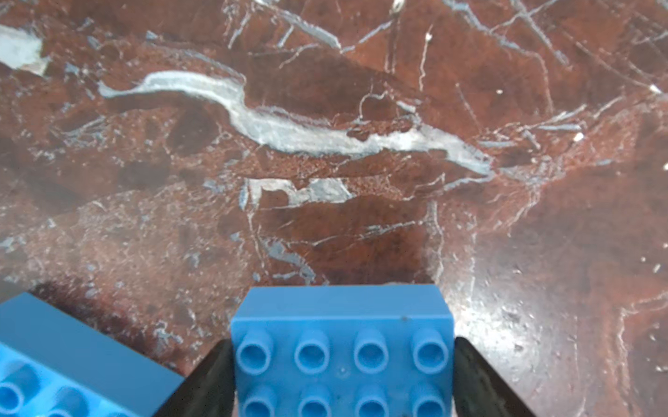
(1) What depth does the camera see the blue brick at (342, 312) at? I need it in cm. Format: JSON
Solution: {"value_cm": 9.1}
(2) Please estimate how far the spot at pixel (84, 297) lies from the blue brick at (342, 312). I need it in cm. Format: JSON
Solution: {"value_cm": 9.3}
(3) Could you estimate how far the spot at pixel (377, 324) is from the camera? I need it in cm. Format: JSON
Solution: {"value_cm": 8.9}
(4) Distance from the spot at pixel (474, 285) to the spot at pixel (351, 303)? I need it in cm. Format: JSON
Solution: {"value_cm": 4.4}
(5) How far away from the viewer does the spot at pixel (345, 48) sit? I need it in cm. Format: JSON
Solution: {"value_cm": 9.3}
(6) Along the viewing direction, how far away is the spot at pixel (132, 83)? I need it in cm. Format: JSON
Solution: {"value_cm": 9.8}
